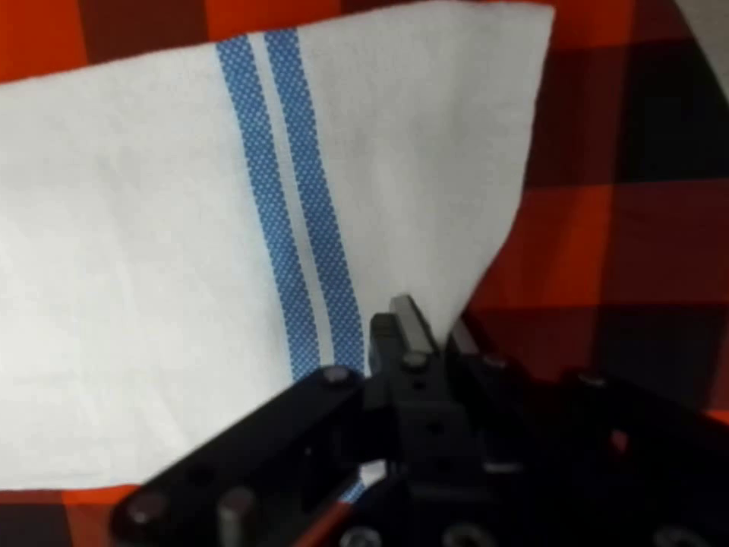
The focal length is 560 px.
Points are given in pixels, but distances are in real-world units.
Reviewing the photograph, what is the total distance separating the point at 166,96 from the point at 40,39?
45mm

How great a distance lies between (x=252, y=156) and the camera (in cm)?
17.4

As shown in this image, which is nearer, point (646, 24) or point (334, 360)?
point (646, 24)

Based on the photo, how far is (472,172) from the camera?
0.174 meters

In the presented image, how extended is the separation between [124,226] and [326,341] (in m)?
0.079

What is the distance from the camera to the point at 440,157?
6.71 inches

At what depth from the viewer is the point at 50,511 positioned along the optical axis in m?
0.230

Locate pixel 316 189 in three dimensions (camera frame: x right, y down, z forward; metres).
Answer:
(-0.015, -0.027, 0.176)

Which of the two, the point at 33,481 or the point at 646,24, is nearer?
the point at 646,24

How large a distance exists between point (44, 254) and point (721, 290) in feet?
0.738

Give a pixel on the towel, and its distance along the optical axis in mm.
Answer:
(58, 265), 187 mm

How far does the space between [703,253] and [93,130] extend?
0.197m

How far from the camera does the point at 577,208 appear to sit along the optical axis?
181 millimetres

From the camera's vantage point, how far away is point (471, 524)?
76 mm

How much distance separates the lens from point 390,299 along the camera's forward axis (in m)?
0.185

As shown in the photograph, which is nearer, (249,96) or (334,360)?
(249,96)

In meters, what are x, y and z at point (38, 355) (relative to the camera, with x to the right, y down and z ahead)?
(-0.121, 0.030, 0.197)

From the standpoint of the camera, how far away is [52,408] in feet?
0.669
